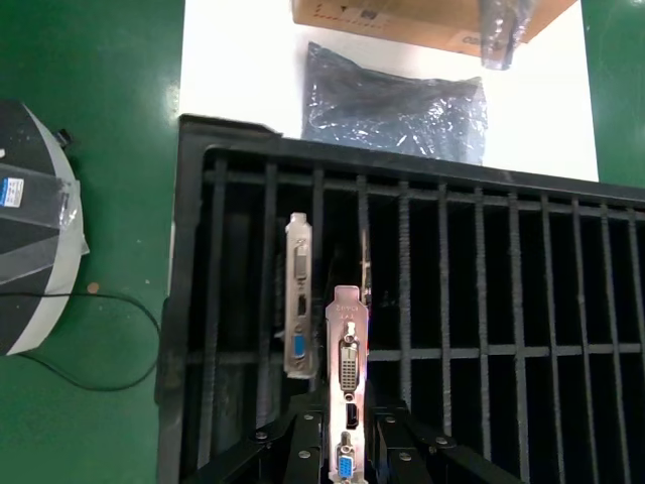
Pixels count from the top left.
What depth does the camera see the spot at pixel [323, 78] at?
46.0 cm or so.

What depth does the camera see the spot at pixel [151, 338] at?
96.3 cm or so.

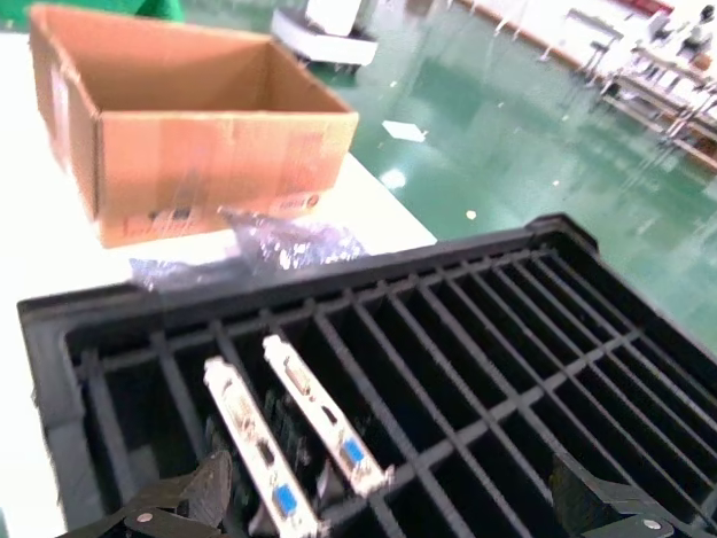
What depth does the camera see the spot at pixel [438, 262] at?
44.2 cm or so.

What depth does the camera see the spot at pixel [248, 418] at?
24.4 cm or so.

